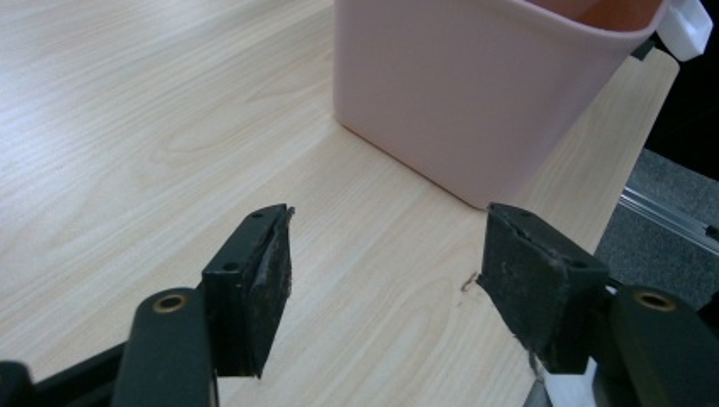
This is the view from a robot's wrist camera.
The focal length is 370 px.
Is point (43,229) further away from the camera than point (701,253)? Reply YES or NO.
NO
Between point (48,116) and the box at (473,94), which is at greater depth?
point (48,116)
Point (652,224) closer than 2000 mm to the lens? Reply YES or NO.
YES
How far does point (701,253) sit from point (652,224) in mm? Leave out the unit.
141
